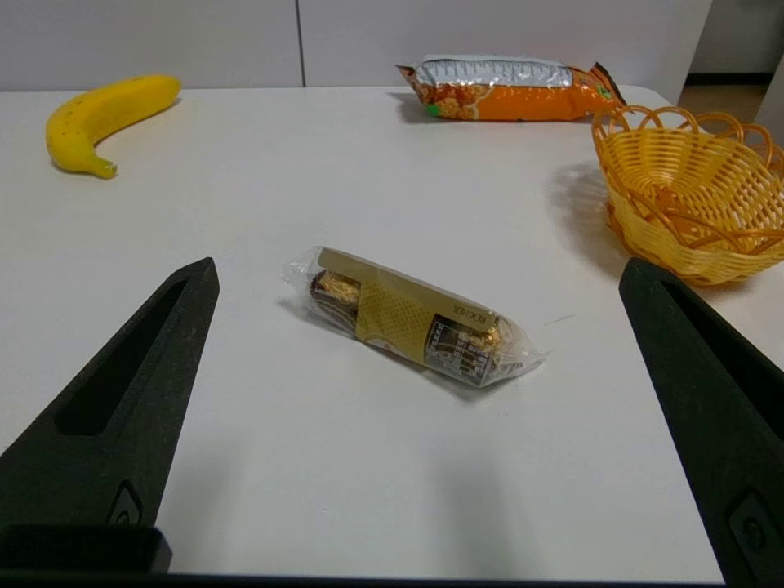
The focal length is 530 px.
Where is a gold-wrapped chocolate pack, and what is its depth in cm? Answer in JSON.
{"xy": [409, 317], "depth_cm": 24.8}
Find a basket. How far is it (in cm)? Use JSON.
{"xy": [702, 192], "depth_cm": 36.4}
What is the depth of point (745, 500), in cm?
7.6
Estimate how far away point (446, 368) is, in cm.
24.5
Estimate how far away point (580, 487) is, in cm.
21.2
